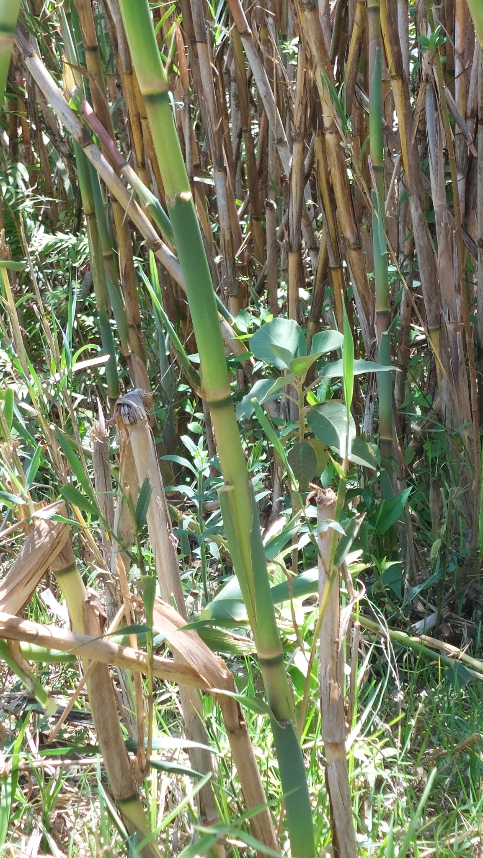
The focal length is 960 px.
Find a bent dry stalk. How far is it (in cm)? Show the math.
Pixel: (102, 699)
Edges: (68, 537), (143, 856)
Size in the image = √((143 − 68)² + (856 − 537)²) = 328 px
True size ≈ 39.2 cm
Depth = focal length × true size / size in the image = 960 × 39.2 / 328 = 114.7 cm
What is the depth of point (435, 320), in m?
2.098
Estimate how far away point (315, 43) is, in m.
1.878
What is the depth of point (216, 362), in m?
1.006
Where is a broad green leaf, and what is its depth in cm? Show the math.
Pixel: (358, 368)
Edges: (320, 370), (396, 366)
Size in the image = √((396 − 320)² + (370 − 366)²) = 76 px
True size ≈ 11.6 cm
Depth = focal length × true size / size in the image = 960 × 11.6 / 76 = 146.5 cm
